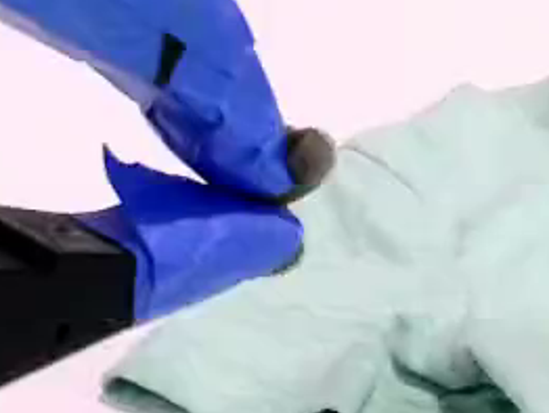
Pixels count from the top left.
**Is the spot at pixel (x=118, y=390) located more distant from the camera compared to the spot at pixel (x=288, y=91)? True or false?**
false

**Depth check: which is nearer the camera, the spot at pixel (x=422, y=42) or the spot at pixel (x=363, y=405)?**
the spot at pixel (x=363, y=405)

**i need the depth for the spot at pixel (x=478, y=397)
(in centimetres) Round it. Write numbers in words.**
thirteen centimetres

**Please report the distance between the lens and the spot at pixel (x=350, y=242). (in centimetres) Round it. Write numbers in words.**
seventeen centimetres

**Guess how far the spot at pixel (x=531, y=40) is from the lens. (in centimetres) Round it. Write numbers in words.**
twenty-five centimetres

